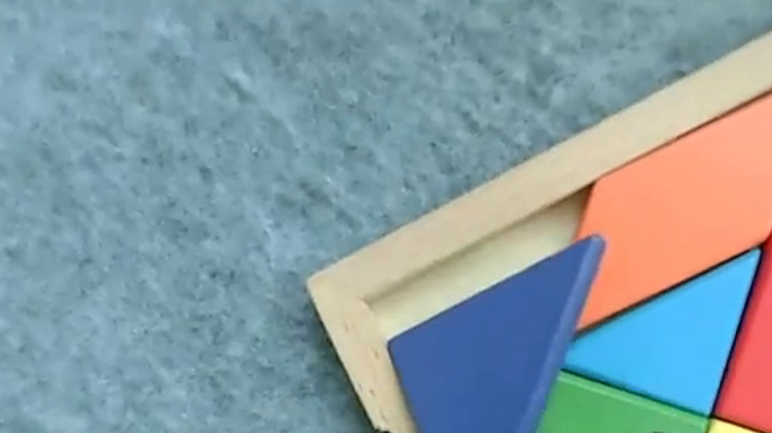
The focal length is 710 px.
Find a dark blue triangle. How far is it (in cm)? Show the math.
Location: (488, 374)
Opposite edges: (389, 343), (544, 403)
Span in pixels = √((544 - 389)² + (403 - 343)²) = 166 px
Physical span ≈ 3.3 cm
Distance from the camera = focal length × physical span / span in pixels = 710 × 3.3 / 166 = 14.1 cm
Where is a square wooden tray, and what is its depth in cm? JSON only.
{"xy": [441, 231], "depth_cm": 14.3}
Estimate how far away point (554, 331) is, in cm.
13.4
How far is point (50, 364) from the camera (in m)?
0.160
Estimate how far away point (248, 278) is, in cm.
15.6
